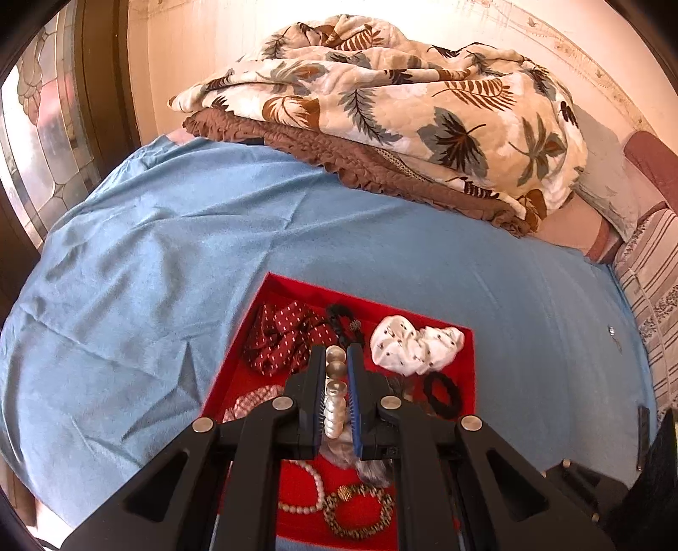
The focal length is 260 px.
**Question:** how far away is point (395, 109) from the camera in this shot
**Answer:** 358 mm

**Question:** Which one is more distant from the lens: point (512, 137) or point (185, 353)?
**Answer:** point (512, 137)

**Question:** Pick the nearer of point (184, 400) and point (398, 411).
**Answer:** point (398, 411)

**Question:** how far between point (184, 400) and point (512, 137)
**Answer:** 606 mm

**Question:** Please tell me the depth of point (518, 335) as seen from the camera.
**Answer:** 308 mm

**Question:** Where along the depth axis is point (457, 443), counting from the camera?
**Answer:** 63 mm

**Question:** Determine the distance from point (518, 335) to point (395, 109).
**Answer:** 406 mm

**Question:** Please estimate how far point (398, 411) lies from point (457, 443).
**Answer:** 23 mm

